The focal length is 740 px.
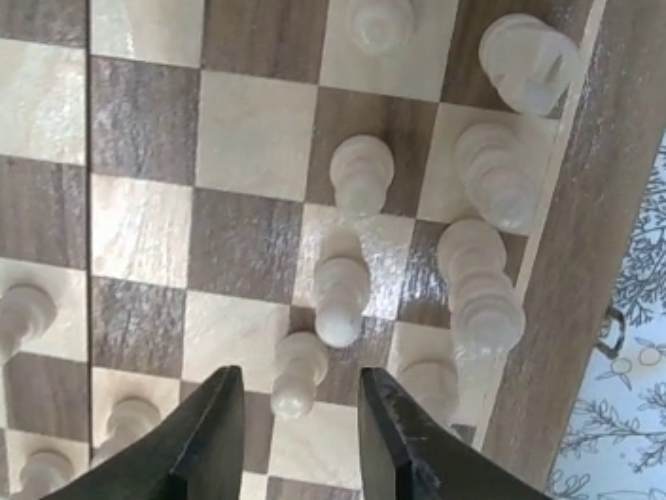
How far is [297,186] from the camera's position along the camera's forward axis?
0.642 feet

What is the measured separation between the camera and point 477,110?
7.30 inches

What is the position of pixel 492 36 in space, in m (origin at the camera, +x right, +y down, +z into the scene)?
(0.036, -0.048, 0.171)

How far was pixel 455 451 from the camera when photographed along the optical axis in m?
0.097

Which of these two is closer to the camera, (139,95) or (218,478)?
(218,478)

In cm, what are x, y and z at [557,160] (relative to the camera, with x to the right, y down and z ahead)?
(5.6, -2.2, 18.9)

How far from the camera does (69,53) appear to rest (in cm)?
18.7

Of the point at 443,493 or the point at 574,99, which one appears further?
the point at 574,99

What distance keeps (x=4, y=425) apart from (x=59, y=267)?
63mm

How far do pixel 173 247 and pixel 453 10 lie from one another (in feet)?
0.311

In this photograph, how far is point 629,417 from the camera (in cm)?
24.3

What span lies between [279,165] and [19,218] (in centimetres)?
7.5

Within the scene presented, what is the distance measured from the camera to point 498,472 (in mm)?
91

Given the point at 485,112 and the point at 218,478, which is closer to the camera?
the point at 218,478

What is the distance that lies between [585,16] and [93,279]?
0.145m

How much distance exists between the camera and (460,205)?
0.195m

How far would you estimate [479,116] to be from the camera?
186 mm

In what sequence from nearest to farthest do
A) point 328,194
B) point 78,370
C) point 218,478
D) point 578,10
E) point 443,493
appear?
1. point 443,493
2. point 218,478
3. point 578,10
4. point 328,194
5. point 78,370

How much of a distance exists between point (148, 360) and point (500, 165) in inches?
4.68

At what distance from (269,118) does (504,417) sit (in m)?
0.110

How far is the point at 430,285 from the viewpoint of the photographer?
0.668 ft

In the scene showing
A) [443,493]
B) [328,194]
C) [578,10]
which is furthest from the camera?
[328,194]

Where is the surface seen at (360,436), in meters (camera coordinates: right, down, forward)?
(0.006, 0.041, 0.163)
